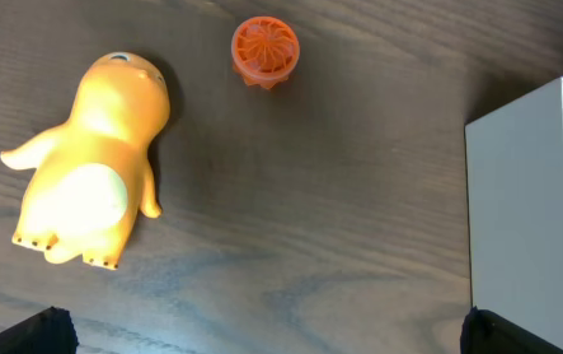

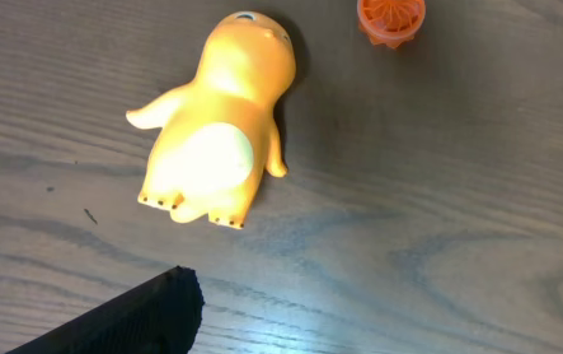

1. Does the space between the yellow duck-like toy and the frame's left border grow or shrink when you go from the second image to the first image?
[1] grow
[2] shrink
[2]
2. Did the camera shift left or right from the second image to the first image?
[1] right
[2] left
[1]
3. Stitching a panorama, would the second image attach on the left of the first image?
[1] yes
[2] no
[1]
